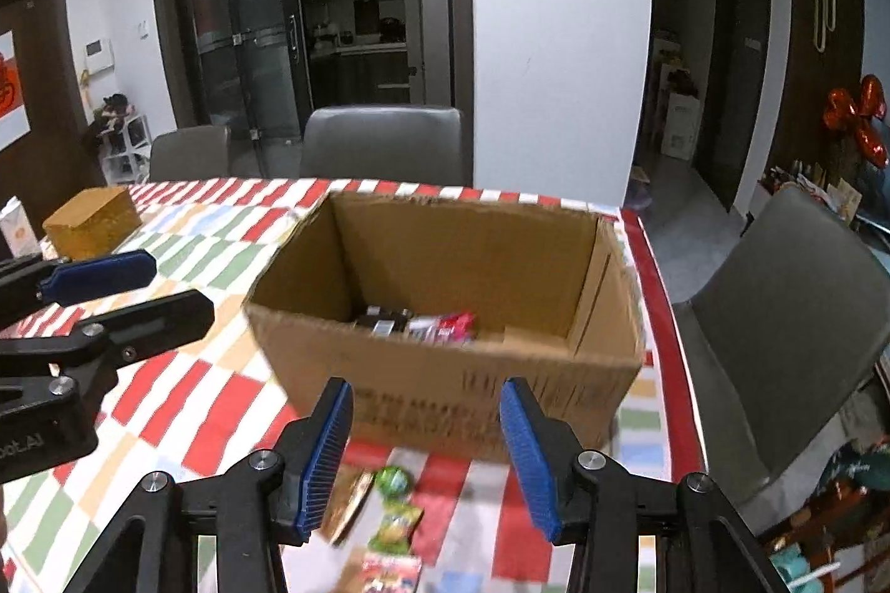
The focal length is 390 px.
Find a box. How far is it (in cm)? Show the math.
Pixel: (551, 290)
Opposite edges: (434, 451), (454, 200)
Size in the image = √((454 − 434)² + (451 − 200)²) = 252 px
True size ≈ 19.5 cm
Depth = focal length × true size / size in the image = 390 × 19.5 / 252 = 30.2 cm
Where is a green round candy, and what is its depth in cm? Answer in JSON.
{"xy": [395, 482], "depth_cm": 25.2}
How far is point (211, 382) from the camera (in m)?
0.349
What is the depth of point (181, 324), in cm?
11.0
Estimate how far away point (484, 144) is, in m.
1.352
